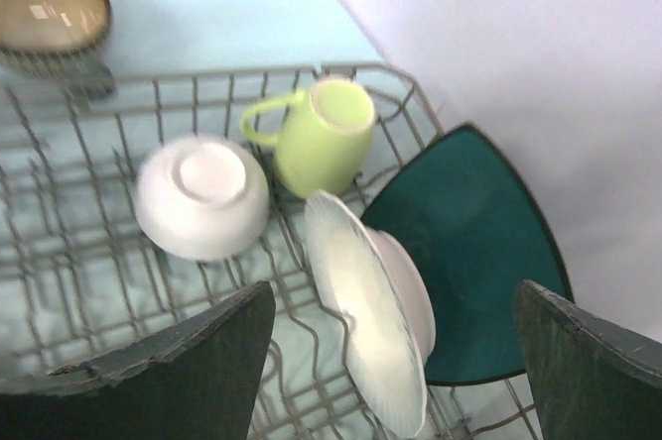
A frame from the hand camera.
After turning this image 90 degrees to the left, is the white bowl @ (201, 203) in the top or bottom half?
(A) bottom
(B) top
A
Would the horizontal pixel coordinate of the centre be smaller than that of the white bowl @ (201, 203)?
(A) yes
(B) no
B
